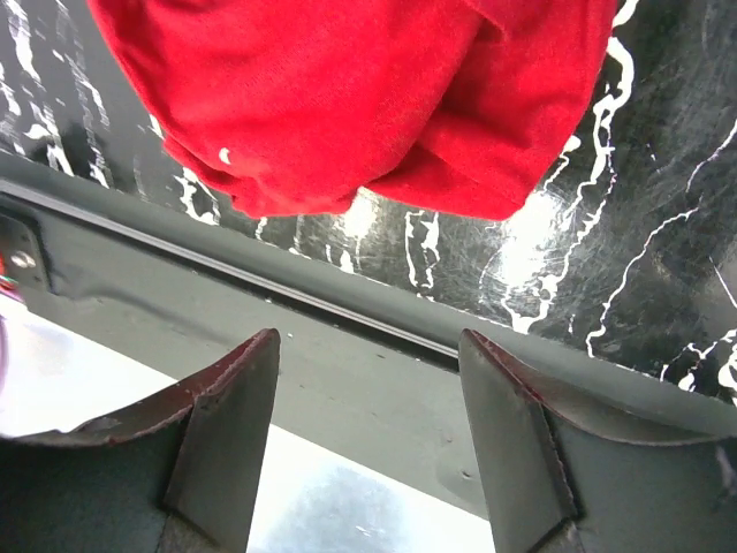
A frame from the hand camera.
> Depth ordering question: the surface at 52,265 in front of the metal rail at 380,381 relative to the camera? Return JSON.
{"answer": false}
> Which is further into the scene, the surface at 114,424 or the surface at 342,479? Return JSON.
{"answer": "surface at 342,479"}
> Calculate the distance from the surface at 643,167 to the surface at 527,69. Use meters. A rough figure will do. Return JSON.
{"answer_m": 0.06}
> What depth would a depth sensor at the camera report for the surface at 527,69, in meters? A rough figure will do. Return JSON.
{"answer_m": 0.18}
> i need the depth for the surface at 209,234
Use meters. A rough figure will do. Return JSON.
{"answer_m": 0.30}
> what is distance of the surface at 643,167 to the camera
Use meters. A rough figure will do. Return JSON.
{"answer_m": 0.19}
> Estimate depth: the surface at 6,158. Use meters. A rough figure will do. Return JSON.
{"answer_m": 0.35}
